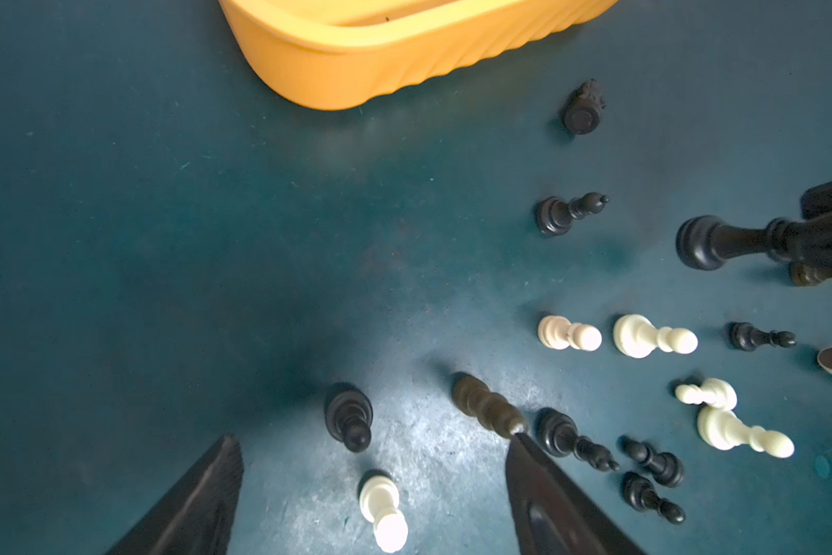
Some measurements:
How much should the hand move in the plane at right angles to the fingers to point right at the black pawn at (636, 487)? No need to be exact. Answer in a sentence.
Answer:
Slide 0.13 metres right and 0.08 metres down.
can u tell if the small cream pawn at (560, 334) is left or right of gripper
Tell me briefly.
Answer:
Right, no doubt.
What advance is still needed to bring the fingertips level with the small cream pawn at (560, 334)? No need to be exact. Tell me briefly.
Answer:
0.07 metres.
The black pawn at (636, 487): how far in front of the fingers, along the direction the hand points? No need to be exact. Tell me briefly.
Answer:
Roughly 0.05 metres ahead of the tips.
